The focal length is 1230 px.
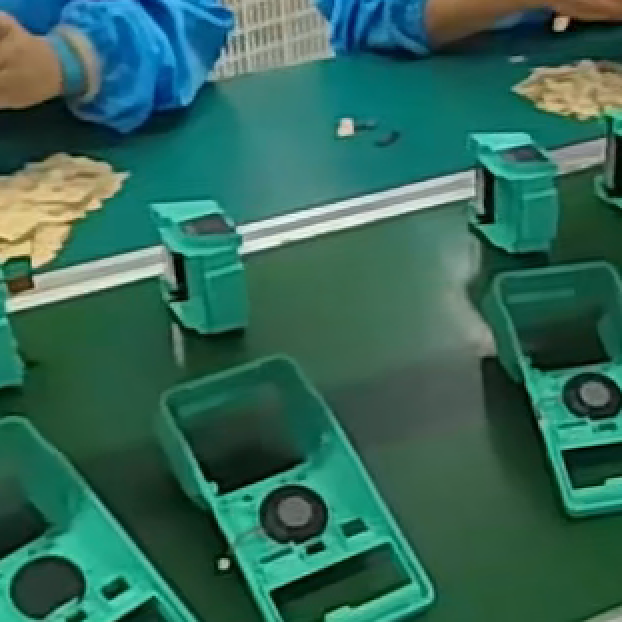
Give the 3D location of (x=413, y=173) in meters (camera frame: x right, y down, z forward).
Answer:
(0.087, -0.117, 1.039)

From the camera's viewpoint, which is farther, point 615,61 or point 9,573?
point 615,61

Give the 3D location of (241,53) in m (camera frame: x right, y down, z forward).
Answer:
(-0.161, -0.592, 2.807)

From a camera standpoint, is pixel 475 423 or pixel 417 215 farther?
pixel 417 215

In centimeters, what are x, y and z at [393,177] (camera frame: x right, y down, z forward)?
(7.0, -11.4, 103.9)

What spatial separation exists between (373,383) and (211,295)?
0.119 m

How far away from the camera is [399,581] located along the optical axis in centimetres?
62.0

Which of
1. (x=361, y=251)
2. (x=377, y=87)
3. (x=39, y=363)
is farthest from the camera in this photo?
(x=377, y=87)

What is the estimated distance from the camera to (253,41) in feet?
9.173

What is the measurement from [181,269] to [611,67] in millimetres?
554

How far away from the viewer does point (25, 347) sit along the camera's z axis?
823 millimetres

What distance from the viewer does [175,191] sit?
41.08 inches

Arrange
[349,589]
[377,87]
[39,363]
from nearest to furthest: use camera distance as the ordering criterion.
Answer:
[349,589] < [39,363] < [377,87]

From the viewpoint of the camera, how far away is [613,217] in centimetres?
96.3

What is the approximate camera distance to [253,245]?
0.934 m

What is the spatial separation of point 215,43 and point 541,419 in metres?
0.610

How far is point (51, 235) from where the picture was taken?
942 mm

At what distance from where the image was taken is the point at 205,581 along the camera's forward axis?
620 millimetres

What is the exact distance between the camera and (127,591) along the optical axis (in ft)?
2.019

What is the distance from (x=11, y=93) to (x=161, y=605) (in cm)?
52.3

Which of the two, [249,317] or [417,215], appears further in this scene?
[417,215]

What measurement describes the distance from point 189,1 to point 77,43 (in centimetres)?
13.9

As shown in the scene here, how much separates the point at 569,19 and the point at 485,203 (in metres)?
0.298
